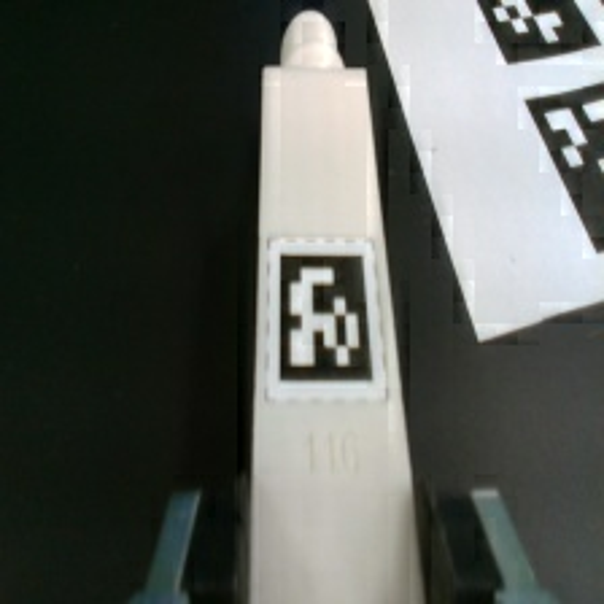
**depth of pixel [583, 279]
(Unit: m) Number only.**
0.143

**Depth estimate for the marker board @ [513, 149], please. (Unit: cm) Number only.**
16.5

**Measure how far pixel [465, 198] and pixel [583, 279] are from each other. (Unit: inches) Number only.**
1.6

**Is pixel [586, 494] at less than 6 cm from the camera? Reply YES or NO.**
NO.

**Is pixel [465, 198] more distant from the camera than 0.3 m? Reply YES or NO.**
NO.

